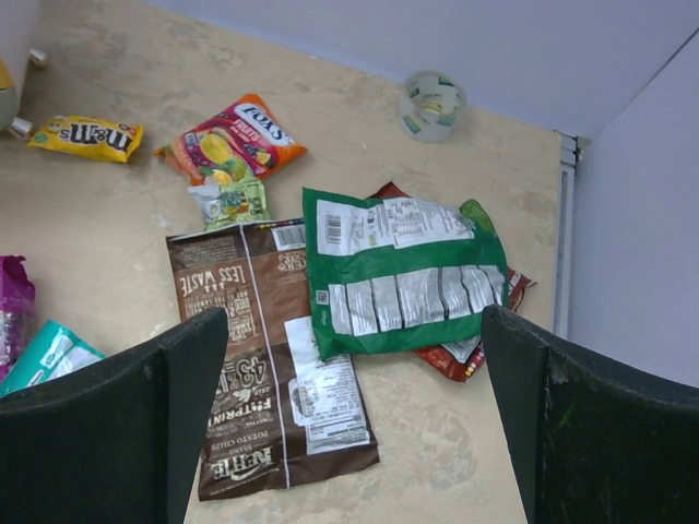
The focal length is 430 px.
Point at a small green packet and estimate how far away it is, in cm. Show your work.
Location: (406, 272)
Edge pixels: (308, 275), (506, 261)
Span in the image = sqrt((506 - 308)^2 + (275 - 261)^2) = 198 px
Actual span: about 23.2 cm
Depth = focal length * actual span / span in the image = 430 * 23.2 / 198 = 50.4 cm
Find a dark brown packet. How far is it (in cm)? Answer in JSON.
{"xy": [246, 457], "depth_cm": 39.1}
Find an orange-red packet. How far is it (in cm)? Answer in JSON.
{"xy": [241, 142], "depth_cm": 52.6}
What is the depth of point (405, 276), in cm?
46.9
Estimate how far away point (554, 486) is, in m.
0.10
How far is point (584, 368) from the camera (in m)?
0.09
